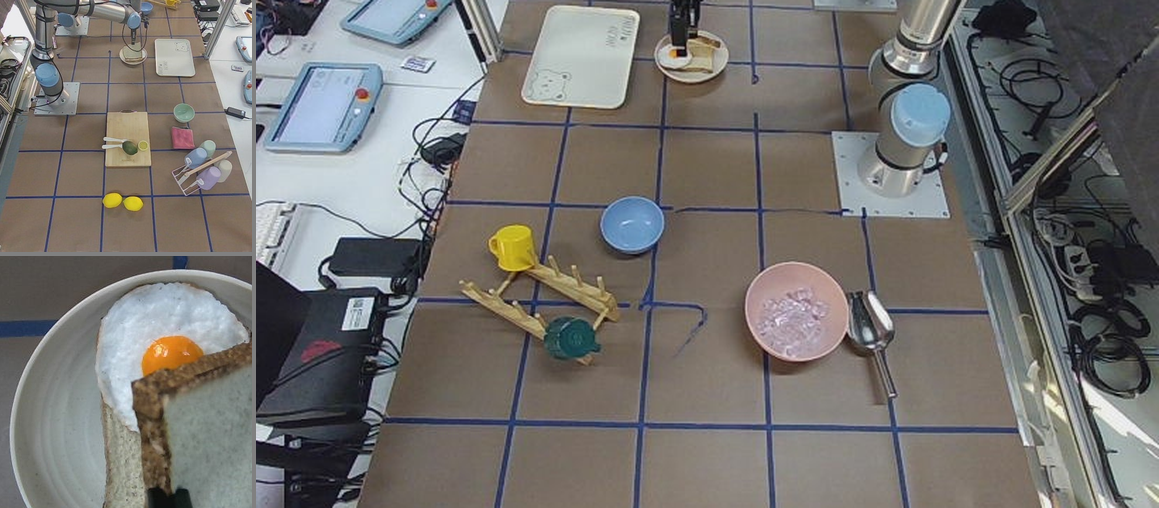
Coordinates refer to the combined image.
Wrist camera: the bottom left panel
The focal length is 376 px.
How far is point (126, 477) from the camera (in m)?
0.233
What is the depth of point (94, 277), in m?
0.233
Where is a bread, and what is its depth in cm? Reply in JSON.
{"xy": [228, 425], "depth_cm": 15.2}
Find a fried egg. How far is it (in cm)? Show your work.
Position in the image: (162, 341)
Edge pixels: (99, 388), (212, 296)
Span in pixels = sqrt((212 - 99)^2 + (388 - 296)^2) = 146 px
Actual span: about 8.3 cm
Depth = focal length * actual span / span in pixels = 376 * 8.3 / 146 = 21.4 cm
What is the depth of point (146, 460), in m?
0.139
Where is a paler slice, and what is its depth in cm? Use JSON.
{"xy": [122, 490], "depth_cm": 23.5}
